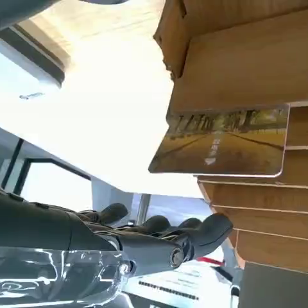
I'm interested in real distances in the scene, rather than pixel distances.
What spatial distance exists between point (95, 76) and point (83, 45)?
4.0 centimetres

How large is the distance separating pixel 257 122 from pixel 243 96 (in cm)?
1.5

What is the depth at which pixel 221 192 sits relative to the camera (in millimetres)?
181

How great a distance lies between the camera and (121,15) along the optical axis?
19.3 centimetres

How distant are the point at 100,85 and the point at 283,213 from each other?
0.675 ft

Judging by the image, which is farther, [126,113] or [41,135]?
[41,135]

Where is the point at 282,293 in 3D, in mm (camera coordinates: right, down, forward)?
(130, 142, 275)

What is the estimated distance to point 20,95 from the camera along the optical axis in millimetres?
278

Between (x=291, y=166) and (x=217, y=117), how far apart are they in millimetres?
53

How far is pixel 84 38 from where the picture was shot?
0.22m

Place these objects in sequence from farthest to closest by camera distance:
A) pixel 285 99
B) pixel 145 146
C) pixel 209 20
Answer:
pixel 145 146 → pixel 209 20 → pixel 285 99

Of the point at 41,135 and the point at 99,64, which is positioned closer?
the point at 99,64

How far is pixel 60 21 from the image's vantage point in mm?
210

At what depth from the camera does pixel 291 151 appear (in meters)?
0.15

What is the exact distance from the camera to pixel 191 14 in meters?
0.15

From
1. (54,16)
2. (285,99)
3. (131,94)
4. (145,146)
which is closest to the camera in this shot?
(285,99)

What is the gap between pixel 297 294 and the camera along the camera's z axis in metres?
0.27

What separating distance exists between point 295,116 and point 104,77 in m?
0.19

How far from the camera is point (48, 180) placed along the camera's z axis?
131.40 inches

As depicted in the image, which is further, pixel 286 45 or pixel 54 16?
pixel 54 16

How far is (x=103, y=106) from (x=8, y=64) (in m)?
0.11

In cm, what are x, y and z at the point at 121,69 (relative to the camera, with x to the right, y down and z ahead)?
(-2.9, -7.6, 25.1)

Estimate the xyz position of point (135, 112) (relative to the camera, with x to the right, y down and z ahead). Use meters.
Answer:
(-0.022, -0.048, 0.321)
